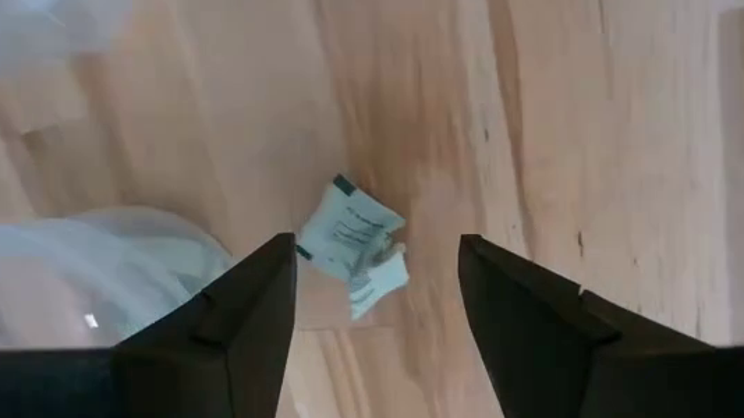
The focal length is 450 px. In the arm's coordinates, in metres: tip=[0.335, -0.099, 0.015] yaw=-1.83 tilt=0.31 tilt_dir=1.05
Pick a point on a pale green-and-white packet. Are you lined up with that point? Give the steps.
Pale green-and-white packet: at (354, 245)
Where the gripper would land: (398, 222)
Gap right in the image ≈ -0.012 m
Gap up in the image ≈ -0.008 m
Image right, in the arm's axes = (cos(yaw), sin(yaw)) = (cos(-1.83), sin(-1.83)) = (-0.256, -0.967)
Image up, in the arm's axes = (-sin(yaw), cos(yaw)) = (0.967, -0.256)
Move = gap right · image right + gap up · image up = -0.012 · (-0.256, -0.967) + (-0.008) · (0.967, -0.256) = (-0.005, 0.014) m
New position = tip + move = (0.335, -0.099) + (-0.005, 0.014) = (0.330, -0.085) m
Distance to move = √((-0.005)² + 0.014²) = 0.015 m
Lined up (within 0.02 m)? 0.015 < 0.02, so yes
